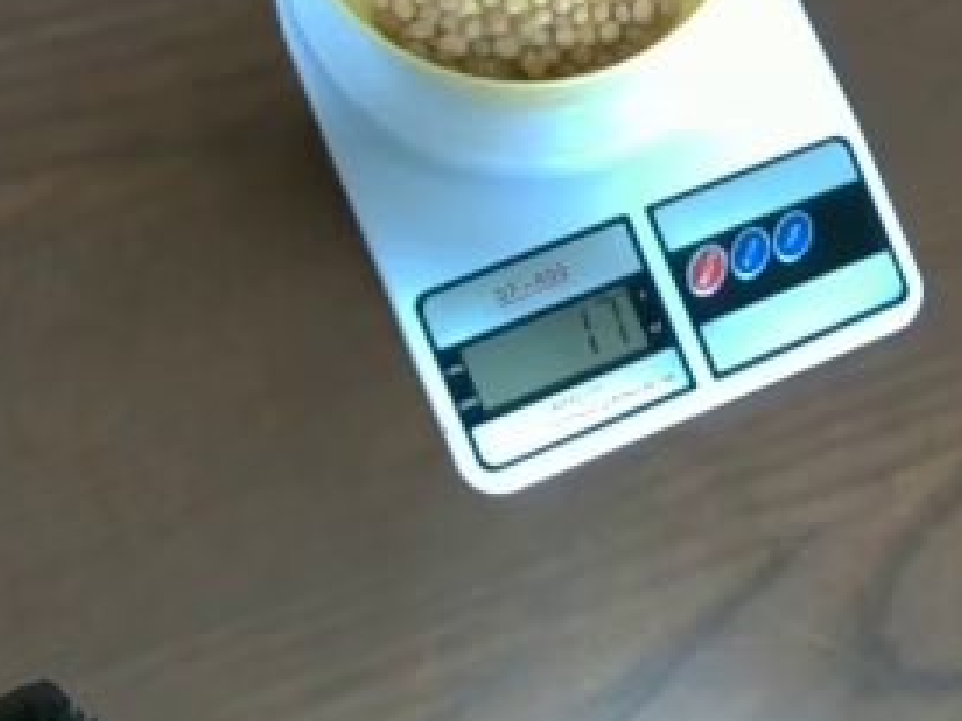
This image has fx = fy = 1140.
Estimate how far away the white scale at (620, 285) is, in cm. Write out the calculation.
True size ≈ 15.0 cm
Edge pixels: (357, 221), (812, 39)
Apparent size = √((812 − 357)² + (221 − 39)²) = 490 px
Distance from the camera = focal length × true size / apparent size = 1140 × 15.0 / 490 = 34.9 cm
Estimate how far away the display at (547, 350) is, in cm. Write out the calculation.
True size ≈ 5.0 cm
Edge pixels: (474, 379), (633, 317)
Apparent size = √((633 − 474)² + (379 − 317)²) = 171 px
Distance from the camera = focal length × true size / apparent size = 1140 × 5.0 / 171 = 33.3 cm
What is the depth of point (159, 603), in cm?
32.4
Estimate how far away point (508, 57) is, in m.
0.315
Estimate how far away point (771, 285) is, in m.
0.343
